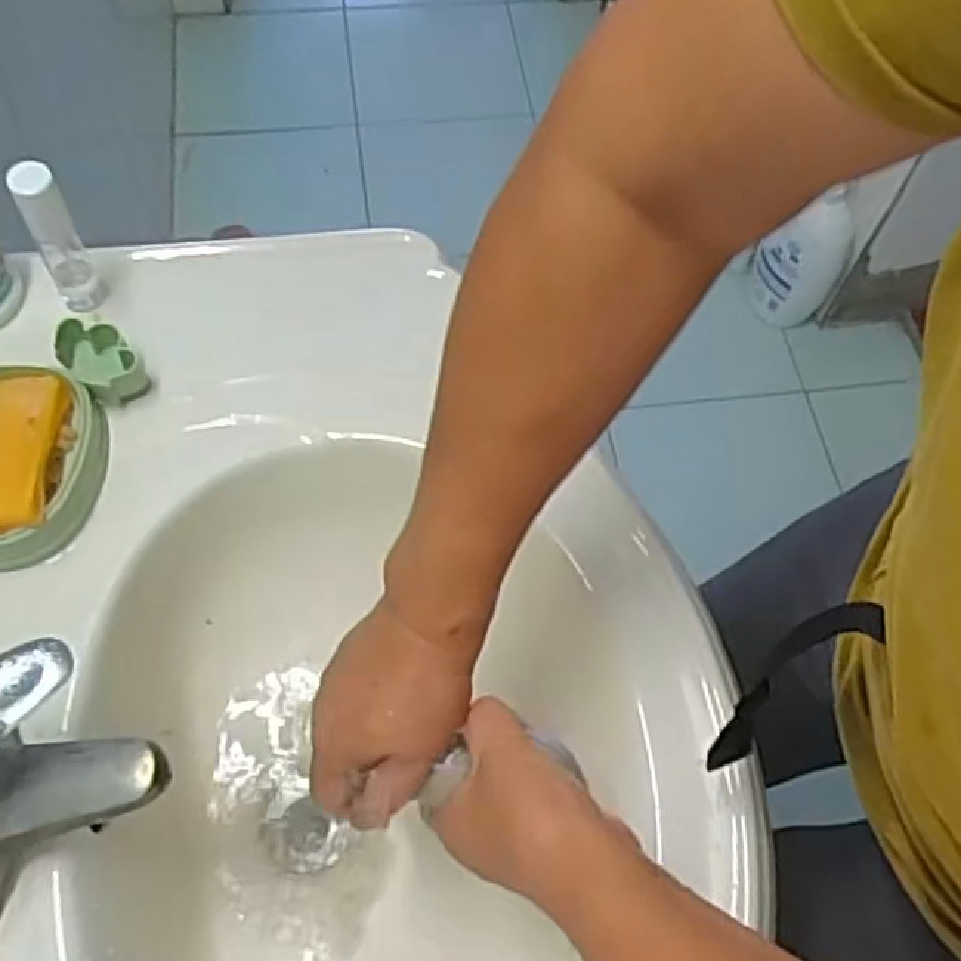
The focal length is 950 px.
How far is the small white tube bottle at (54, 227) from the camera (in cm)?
59.6
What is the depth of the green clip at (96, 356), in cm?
60.6
